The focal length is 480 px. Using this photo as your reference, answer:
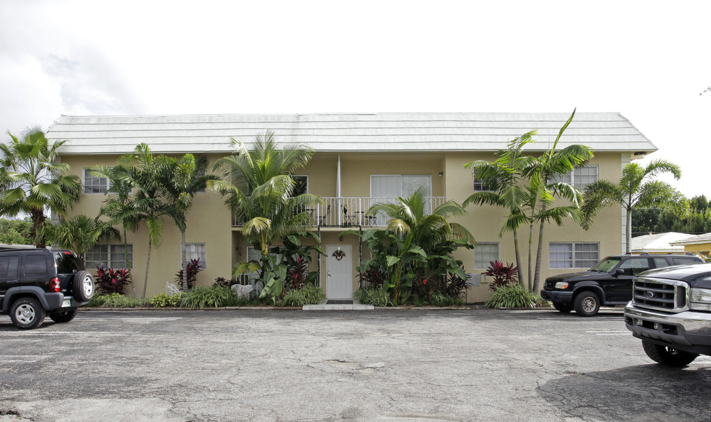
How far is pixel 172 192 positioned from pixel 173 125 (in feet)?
11.4

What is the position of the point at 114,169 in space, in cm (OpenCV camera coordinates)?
(-779, -134, 1567)

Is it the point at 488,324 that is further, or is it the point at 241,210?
the point at 241,210

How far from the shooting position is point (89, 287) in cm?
1124

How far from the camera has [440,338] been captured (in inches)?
363

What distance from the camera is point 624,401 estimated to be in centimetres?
535

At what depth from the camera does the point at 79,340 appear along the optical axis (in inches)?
362

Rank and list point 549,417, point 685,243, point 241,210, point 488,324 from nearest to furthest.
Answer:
point 549,417, point 488,324, point 241,210, point 685,243

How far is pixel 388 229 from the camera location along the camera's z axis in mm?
14738

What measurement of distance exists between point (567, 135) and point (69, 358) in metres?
16.1

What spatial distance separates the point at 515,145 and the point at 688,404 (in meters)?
11.2

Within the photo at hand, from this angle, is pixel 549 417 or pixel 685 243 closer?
pixel 549 417

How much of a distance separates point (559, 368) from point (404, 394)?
259 cm

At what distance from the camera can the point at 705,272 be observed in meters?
5.94

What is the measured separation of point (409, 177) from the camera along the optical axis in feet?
60.0

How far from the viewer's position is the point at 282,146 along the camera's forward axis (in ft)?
55.7

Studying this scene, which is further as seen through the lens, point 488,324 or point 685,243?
point 685,243

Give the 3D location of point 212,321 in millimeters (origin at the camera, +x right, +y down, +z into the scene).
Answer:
(-3507, 2712, 11867)

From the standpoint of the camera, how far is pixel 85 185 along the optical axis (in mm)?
17291

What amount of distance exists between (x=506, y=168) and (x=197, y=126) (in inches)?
438

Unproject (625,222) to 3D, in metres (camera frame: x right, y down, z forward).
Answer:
(9.40, 0.39, 16.75)

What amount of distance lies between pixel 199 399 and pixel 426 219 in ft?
33.5

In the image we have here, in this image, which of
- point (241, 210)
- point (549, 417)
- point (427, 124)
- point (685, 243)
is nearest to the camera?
point (549, 417)
